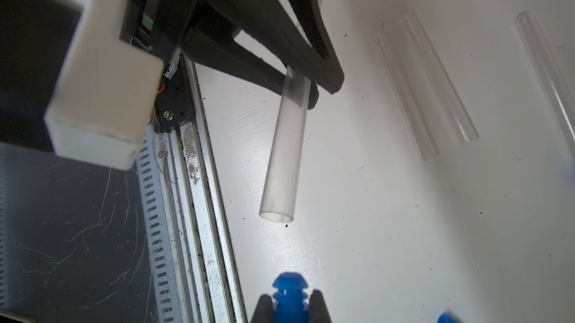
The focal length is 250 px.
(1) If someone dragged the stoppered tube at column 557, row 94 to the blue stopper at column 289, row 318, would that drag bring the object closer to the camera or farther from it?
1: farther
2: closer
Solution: 2: closer
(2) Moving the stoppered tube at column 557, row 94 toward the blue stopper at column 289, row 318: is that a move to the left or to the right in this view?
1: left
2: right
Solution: 1: left
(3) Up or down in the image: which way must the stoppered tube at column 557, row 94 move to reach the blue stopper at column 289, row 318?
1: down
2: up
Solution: 1: down
